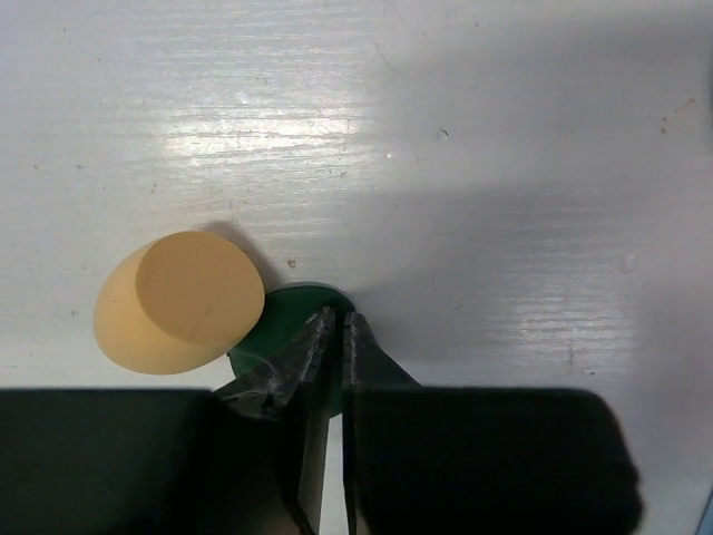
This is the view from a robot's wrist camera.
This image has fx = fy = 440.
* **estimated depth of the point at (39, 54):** 13.5 centimeters.
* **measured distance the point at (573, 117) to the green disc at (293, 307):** 10.3 centimeters.
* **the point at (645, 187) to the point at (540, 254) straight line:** 3.5 centimeters.
